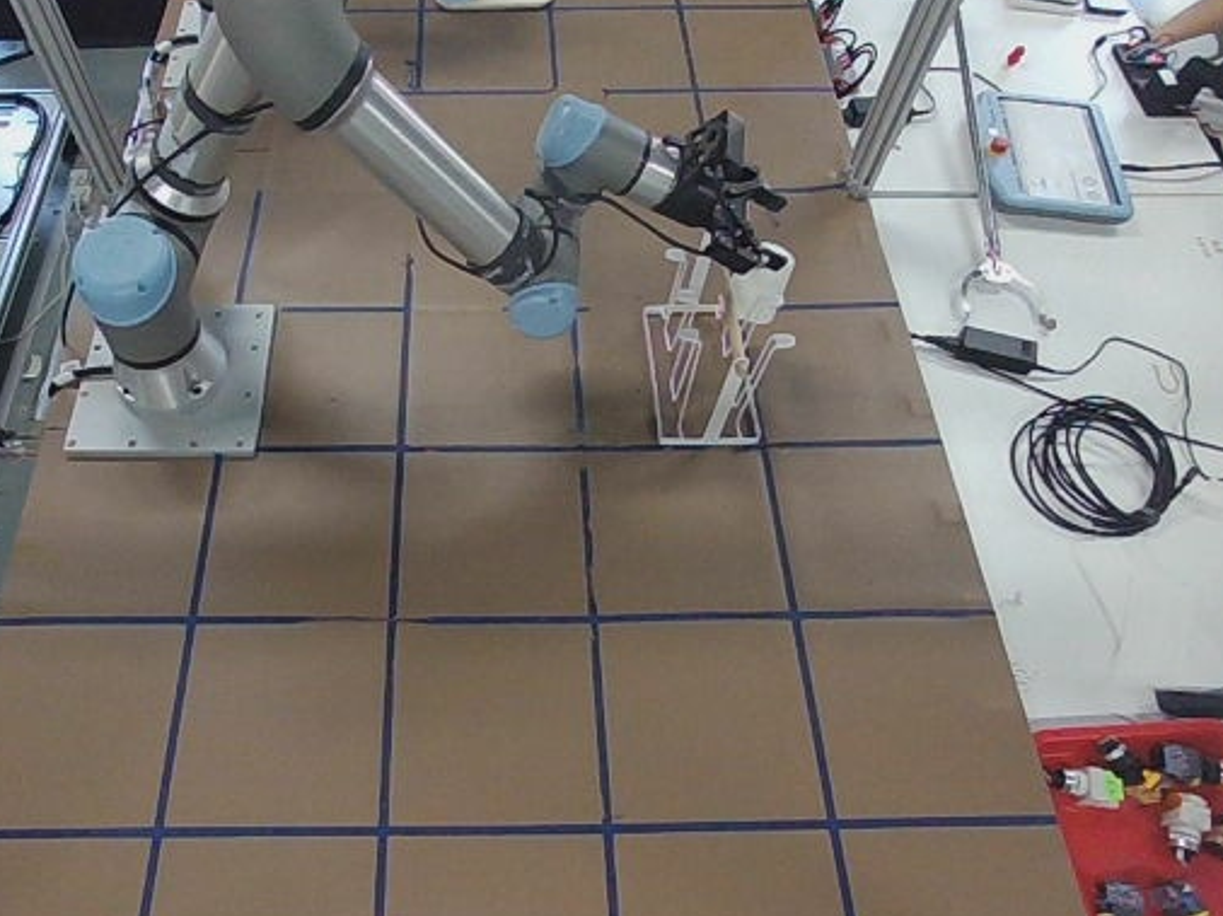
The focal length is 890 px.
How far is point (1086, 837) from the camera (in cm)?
99.7
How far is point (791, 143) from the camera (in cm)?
146.9
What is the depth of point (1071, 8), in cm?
175.5
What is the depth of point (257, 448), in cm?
118.2
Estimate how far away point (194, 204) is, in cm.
108.0
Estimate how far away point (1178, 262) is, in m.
1.431
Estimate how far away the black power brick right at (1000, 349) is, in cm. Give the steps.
Opposite edges: (959, 339), (1041, 359)
Real size ≈ 12.3 cm
Apparent size = √((1041 − 959)² + (359 − 339)²) = 84 px
Distance from the camera = focal length × real size / apparent size = 890 × 12.3 / 84 = 130.3 cm
